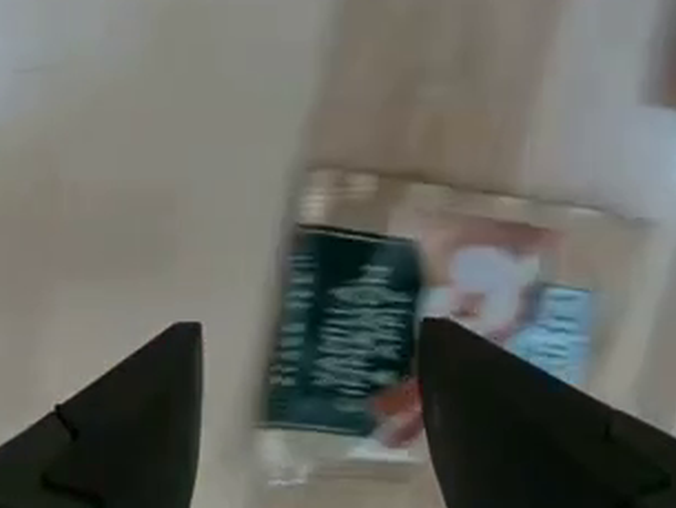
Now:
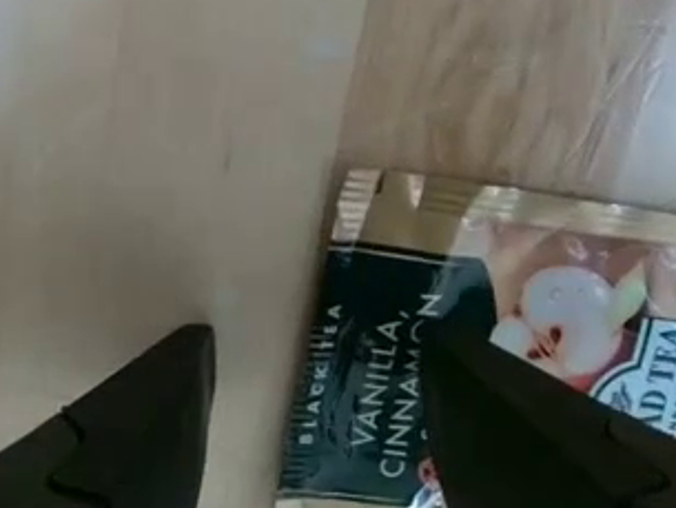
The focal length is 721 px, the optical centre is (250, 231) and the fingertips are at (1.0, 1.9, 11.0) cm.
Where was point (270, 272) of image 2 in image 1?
[253, 249]
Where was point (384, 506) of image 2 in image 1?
[349, 437]
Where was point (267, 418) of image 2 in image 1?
[253, 363]
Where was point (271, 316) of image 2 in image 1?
[254, 283]
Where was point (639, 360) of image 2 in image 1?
[543, 319]
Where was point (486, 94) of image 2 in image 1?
[415, 115]
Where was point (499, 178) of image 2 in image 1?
[431, 176]
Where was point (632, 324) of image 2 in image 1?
[535, 291]
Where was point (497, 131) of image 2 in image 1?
[426, 141]
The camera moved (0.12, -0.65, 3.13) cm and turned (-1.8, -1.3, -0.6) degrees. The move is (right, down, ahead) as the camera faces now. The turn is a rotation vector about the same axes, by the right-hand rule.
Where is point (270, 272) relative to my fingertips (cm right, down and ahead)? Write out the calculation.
In image 1: (253, 249)
Lens distortion: small
With the camera's turn undone = (253, 249) rotated by (1.8, 1.3, 0.6) degrees = (269, 226)
Parallax in y = 226 − 272 = -46 px
Pixels from centre = 226 − 231 = -5 px
Depth = (focal length × move down − pixels from centre × move ahead) / parallax = (721 × (-0.65) − (-5) × 3.13) / (-46) = (-468.65 − (-15.65)) / (-46) = -453 / (-46) = 9.8 cm
Right of the camera = (x − centre x) × depth / focal length = (270 − 250) × 9.8 / 721 = 0.3 cm
Down from the camera = (y − centre y) × depth / focal length = (272 − 231) × 9.8 / 721 = 0.6 cm
From the fingertips = (right, down, depth) − fingertips = (0.3, 0.6, 9.8) − (1.0, 1.9, 11.0) = (-0.7, -1.3, -1.2) cm
Between the fingers? maybe
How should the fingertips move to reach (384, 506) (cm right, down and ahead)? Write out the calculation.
In image 1: (349, 437)
Lens distortion: small
With the camera's turn undone = (349, 437) rotated by (1.8, 1.3, 0.6) degrees = (363, 414)
Parallax in y = 414 − 506 = -92 px
Pixels from centre = 414 − 231 = 183 px
Depth = (focal length × move down − pixels from centre × move ahead) / parallax = (721 × (-0.65) − 183 × 3.13) / (-92) = (-468.65 − 572.79) / (-92) = -1041.44 / (-92) = 11.3 cm
Right of the camera = (x − centre x) × depth / focal length = (384 − 250) × 11.3 / 721 = 2.1 cm
Down from the camera = (y − centre y) × depth / focal length = (506 − 231) × 11.3 / 721 = 4.3 cm
From the fingertips = (right, down, depth) − fingertips = (2.1, 4.3, 11.3) − (1.0, 1.9, 11.0) = (1.1, 2.4, 0.3) cm
Between the fingers? no
